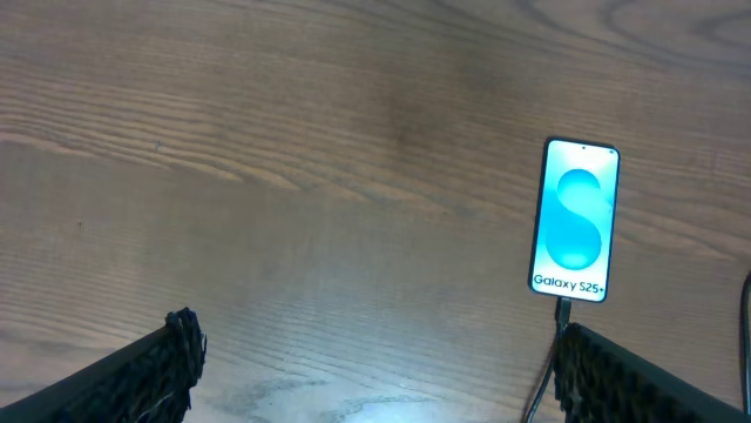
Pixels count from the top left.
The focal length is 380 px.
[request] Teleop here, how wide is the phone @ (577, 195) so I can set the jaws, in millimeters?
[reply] roughly 76 millimeters
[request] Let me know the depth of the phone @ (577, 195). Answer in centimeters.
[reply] roughly 38.0 centimeters
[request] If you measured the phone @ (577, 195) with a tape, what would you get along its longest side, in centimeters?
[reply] roughly 15.6 centimeters
